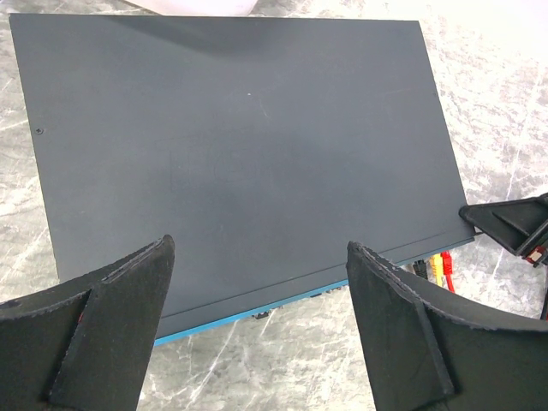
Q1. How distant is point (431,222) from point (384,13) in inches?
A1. 11.9

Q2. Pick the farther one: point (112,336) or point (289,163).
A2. point (289,163)

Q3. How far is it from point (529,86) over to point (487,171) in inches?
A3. 7.8

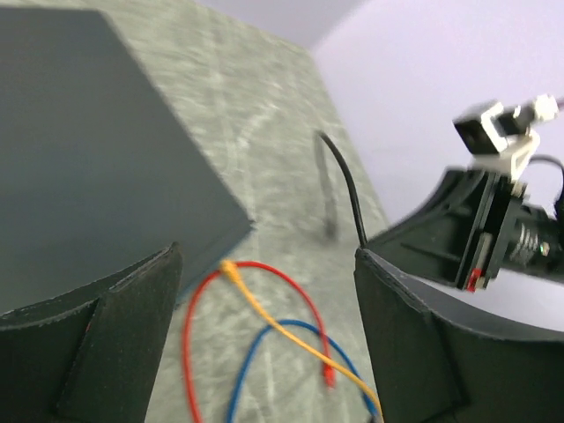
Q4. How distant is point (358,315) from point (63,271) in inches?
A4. 17.0

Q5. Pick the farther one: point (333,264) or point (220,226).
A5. point (333,264)

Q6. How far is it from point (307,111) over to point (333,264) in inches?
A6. 13.0

